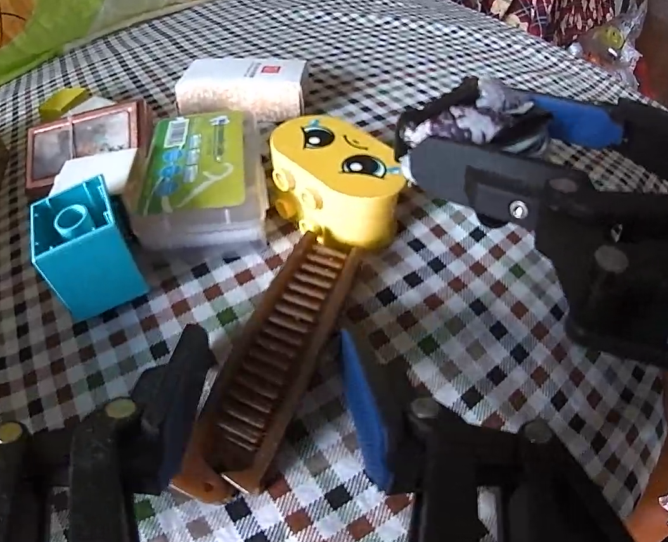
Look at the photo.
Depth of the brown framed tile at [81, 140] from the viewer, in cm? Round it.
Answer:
16
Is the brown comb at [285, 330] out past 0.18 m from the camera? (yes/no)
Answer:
No.
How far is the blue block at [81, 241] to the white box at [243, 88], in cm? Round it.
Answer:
14
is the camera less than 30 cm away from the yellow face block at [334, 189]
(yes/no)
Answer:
Yes.
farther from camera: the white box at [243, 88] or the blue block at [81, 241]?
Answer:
white box
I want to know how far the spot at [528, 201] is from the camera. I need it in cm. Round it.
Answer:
9
